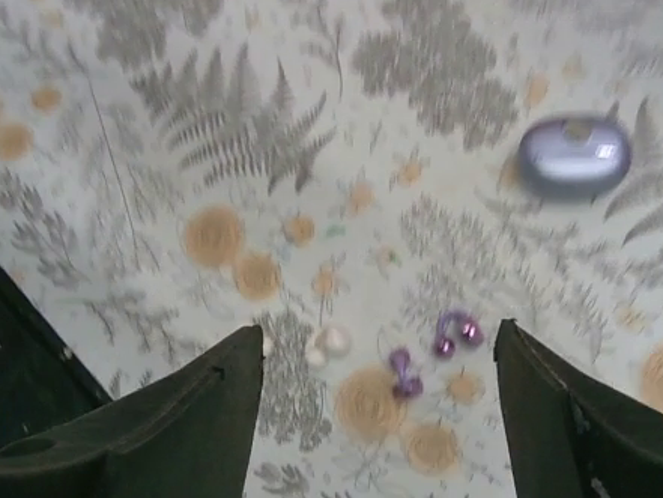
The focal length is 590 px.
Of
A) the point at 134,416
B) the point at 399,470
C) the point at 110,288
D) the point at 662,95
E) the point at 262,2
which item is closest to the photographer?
the point at 134,416

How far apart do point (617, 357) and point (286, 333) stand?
19.2 cm

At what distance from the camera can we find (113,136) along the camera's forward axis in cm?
42.7

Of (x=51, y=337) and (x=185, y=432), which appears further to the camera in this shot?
(x=51, y=337)

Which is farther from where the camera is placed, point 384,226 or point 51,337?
point 51,337

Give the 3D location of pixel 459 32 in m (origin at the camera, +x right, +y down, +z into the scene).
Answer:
(0.085, -0.144, 0.390)

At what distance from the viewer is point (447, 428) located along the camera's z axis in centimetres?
32.5

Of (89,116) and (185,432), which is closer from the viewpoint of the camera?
(185,432)

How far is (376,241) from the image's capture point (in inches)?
14.31

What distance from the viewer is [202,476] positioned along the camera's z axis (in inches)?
4.06

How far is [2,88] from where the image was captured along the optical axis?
1.509 feet

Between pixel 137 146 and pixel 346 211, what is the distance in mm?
157

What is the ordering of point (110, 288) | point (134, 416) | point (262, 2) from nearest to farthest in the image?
point (134, 416) < point (110, 288) < point (262, 2)

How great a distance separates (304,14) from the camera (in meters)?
0.42

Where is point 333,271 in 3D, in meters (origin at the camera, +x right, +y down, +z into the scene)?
(0.002, 0.014, 0.364)

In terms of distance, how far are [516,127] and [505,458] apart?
0.651 ft

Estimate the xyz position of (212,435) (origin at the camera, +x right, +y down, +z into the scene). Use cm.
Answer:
(-2.1, 3.4, 10.9)

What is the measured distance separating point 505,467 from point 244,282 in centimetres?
18.9

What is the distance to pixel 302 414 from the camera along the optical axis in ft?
1.13

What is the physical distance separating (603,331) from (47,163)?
0.38 m

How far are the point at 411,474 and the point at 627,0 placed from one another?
1.072ft

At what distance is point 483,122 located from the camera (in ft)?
1.21

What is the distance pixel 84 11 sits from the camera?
0.46 meters
